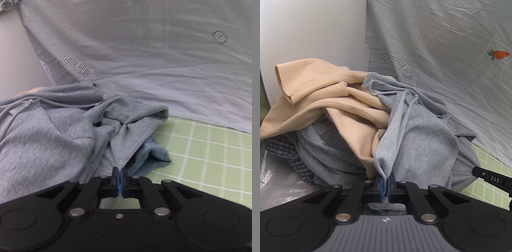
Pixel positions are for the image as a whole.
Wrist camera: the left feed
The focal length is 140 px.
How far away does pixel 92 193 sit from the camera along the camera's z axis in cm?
7.1

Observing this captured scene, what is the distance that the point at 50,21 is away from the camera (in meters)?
0.325

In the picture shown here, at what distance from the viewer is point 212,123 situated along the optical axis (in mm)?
287

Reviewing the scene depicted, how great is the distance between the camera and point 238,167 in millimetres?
192

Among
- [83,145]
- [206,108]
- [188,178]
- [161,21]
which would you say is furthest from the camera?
[206,108]

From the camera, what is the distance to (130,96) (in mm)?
402

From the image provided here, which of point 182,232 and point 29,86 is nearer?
point 182,232

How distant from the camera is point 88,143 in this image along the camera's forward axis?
0.185 metres

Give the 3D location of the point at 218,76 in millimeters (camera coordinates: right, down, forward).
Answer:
(209, -115, 267)

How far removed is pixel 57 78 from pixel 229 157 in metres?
0.602

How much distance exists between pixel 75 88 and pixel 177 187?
0.234 m

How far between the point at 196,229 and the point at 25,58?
62.1cm

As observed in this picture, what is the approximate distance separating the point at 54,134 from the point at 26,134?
0.133 feet

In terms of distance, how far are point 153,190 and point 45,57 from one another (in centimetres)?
57.7

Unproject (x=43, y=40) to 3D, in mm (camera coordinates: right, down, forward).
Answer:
(-285, -308, 385)

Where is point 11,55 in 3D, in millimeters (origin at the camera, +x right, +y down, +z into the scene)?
(-408, -265, 355)

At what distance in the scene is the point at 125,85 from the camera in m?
0.403

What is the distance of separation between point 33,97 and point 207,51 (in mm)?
353

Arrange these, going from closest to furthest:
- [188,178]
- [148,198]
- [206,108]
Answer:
[148,198] → [188,178] → [206,108]

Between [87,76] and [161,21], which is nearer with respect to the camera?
[161,21]

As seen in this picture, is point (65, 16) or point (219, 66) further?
point (65, 16)

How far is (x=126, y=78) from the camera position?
0.394 meters

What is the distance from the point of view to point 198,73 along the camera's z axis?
0.291 meters
